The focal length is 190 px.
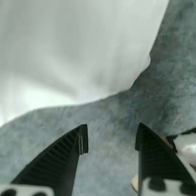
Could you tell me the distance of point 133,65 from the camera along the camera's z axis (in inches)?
5.31

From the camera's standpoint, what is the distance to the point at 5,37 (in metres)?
0.10

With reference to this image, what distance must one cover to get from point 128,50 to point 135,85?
3.4 cm

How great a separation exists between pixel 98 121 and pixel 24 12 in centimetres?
10.7

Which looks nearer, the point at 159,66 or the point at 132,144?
the point at 159,66

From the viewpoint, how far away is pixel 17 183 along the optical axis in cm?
7.9

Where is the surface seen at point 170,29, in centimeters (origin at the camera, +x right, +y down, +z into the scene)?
(4.7, -4.4, 12.1)

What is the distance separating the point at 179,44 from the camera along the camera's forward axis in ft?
0.43

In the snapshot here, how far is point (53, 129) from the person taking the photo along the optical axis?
166 millimetres

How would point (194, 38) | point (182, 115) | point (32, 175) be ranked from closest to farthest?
point (32, 175) → point (194, 38) → point (182, 115)

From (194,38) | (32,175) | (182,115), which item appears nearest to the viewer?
(32,175)

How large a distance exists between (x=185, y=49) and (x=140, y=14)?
47 millimetres

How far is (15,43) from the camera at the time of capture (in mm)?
107

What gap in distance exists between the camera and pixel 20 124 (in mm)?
154

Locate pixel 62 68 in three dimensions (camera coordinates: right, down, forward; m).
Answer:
(-0.024, -0.020, 0.125)

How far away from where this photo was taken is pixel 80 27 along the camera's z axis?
10.8cm

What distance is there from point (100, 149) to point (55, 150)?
0.10m

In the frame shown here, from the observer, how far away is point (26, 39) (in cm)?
10.7

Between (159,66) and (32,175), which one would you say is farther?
(159,66)

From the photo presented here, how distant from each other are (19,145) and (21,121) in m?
0.03

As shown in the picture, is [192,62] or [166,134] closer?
[192,62]

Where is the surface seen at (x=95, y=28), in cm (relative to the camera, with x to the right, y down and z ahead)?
(-0.2, -4.1, 11.0)

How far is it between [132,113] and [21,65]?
0.10 metres
